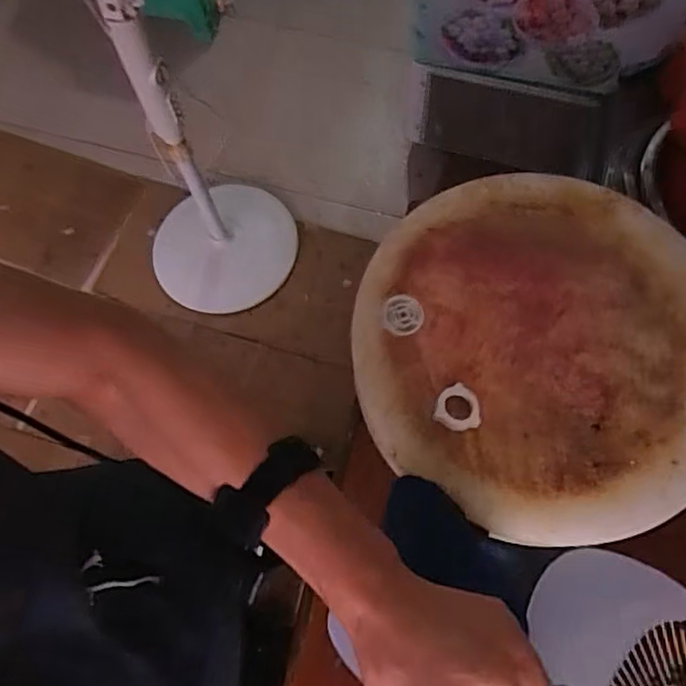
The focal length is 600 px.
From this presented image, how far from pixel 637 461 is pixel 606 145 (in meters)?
0.984

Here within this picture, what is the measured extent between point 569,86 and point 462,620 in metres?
1.246

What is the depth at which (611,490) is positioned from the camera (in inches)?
23.47

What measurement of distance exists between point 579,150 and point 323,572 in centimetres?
130.9

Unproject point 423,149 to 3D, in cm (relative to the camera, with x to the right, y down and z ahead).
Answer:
(22.3, -53.6, 159.9)

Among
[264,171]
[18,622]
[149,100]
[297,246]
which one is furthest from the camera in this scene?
[264,171]

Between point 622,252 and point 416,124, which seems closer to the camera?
point 622,252

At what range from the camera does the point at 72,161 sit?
5.520 feet

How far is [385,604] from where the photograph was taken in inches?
14.12

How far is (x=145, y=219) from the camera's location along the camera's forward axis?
160.3 cm

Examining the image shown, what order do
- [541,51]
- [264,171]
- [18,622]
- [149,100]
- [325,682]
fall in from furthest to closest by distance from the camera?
[264,171], [541,51], [149,100], [325,682], [18,622]

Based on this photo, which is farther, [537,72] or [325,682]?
[537,72]

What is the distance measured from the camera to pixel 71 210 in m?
1.638

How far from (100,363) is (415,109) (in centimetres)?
138.3

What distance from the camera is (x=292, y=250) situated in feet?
5.059

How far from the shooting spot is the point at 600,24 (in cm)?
108.7

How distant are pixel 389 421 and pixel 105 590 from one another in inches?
11.79

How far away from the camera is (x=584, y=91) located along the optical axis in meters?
1.271

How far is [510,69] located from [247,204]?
2.394 ft

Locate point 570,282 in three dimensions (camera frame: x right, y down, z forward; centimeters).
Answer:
(26.3, -7.1, 67.4)

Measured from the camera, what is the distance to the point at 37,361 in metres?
0.349

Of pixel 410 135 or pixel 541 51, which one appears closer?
pixel 541 51

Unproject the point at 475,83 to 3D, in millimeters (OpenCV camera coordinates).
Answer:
(317, -620, 1360)
